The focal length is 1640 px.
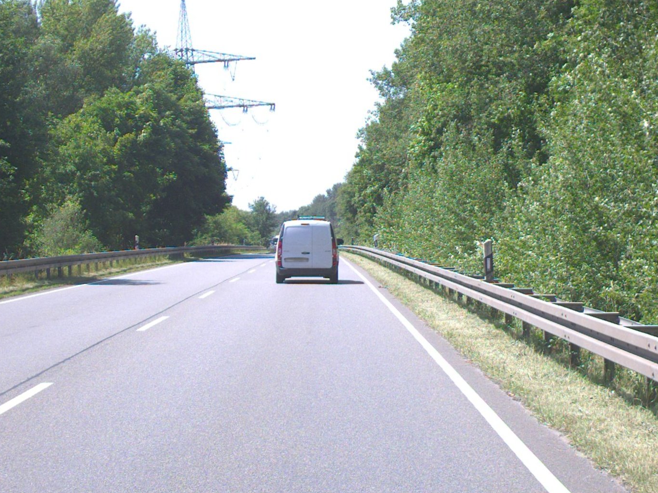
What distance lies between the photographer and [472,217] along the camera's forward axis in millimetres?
46750

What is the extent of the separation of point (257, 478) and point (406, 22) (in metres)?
41.8

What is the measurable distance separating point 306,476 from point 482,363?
8541 mm

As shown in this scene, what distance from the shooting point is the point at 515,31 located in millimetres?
47151

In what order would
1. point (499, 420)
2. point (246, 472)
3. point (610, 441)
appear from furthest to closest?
point (499, 420), point (610, 441), point (246, 472)

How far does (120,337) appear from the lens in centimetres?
2192

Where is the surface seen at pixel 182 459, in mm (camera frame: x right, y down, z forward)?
(-950, 1374, 10694)

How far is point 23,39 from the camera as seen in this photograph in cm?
4601

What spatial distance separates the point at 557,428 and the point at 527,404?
1802 millimetres

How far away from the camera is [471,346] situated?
20322 millimetres

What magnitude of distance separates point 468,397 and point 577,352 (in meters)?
2.61

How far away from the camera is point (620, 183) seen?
978 inches

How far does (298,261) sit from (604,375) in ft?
97.3

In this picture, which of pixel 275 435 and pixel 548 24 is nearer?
pixel 275 435

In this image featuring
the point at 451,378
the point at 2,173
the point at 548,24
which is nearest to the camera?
the point at 451,378

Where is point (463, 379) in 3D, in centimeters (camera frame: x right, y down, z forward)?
(134, 131, 1639)

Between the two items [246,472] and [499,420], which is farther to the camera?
[499,420]

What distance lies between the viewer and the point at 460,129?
56.7 metres

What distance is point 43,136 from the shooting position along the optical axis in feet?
155

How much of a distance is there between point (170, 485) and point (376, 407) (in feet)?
14.9

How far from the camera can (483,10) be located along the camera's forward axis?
4569cm

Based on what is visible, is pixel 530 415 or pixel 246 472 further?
pixel 530 415

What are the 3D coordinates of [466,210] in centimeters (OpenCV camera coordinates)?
(395, -102, 4696)
